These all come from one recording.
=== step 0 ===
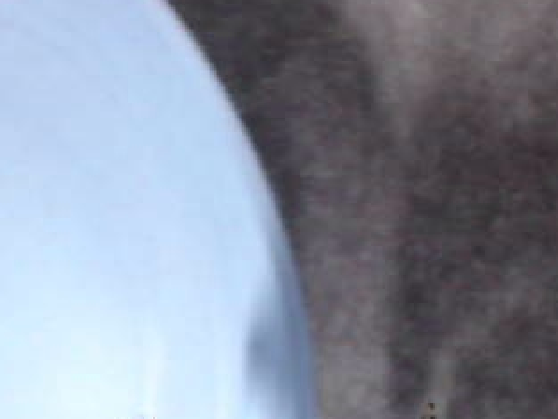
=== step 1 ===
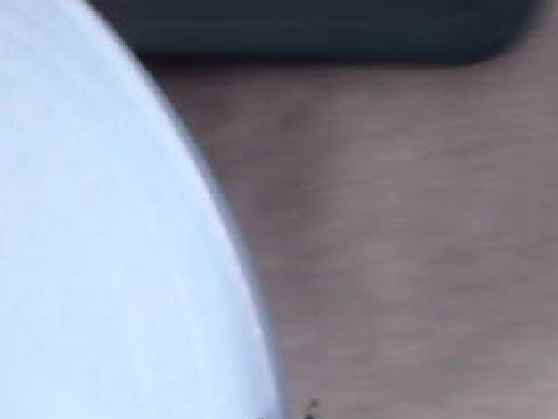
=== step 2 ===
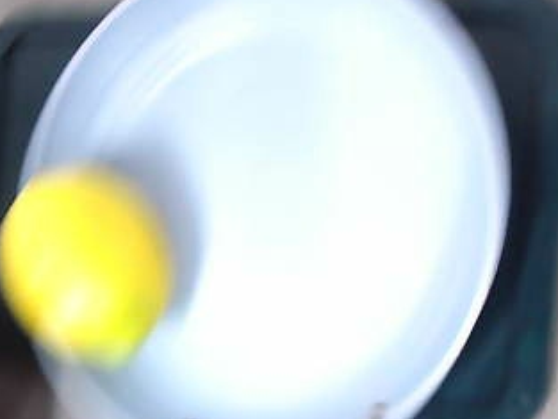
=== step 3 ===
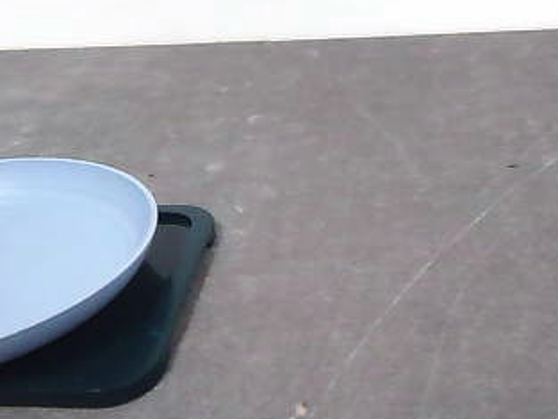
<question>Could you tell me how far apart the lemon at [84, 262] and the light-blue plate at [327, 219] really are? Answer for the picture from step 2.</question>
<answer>about 8.9 centimeters</answer>
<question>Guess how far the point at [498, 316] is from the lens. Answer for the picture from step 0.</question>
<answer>about 13.2 centimeters</answer>
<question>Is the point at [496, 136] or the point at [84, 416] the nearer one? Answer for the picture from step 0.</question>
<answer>the point at [496, 136]</answer>
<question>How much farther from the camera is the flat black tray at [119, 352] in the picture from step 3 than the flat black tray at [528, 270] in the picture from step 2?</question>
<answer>7.8 centimeters</answer>
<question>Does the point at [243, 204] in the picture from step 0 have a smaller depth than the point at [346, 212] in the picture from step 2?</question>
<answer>yes</answer>
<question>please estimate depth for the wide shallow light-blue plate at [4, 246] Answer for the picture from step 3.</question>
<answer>about 42.4 centimeters</answer>
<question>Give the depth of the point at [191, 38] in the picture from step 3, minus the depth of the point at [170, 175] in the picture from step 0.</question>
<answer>62.6 centimeters</answer>
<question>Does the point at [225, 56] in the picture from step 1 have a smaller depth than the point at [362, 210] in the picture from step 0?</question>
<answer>no</answer>
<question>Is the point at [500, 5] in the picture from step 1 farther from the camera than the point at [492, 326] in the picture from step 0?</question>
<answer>yes</answer>
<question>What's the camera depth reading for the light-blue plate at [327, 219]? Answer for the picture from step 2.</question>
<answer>about 29.8 centimeters</answer>
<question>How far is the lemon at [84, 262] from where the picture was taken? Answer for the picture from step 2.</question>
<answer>about 28.2 centimeters</answer>
